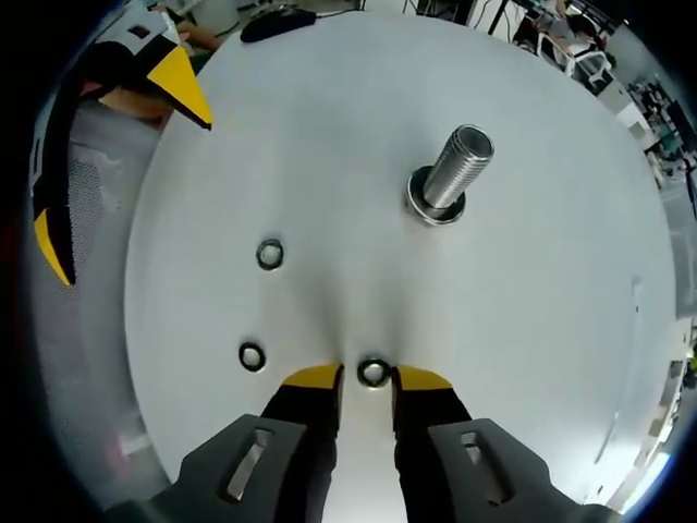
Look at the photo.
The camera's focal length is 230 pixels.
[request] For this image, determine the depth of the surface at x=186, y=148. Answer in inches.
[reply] That's 5.7 inches.
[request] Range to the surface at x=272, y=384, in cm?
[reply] 11.8 centimetres from the camera.
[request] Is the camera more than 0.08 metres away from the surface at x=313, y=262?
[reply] yes
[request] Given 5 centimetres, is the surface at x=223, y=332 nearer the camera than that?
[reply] no
